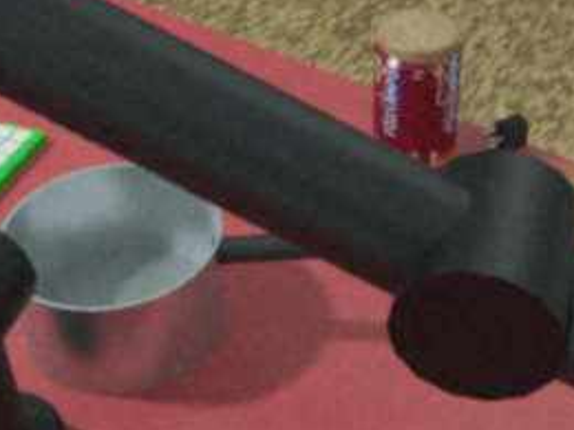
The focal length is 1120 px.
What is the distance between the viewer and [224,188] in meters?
0.52

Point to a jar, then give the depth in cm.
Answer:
(418,84), 101.0 cm

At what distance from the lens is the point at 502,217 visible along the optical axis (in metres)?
0.51

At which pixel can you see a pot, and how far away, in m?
(122, 261), 0.996 m

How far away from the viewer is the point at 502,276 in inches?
18.73

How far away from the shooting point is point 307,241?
0.52 meters

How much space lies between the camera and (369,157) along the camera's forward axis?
1.693ft

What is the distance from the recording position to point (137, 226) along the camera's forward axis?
0.99m

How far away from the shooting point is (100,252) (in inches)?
39.46
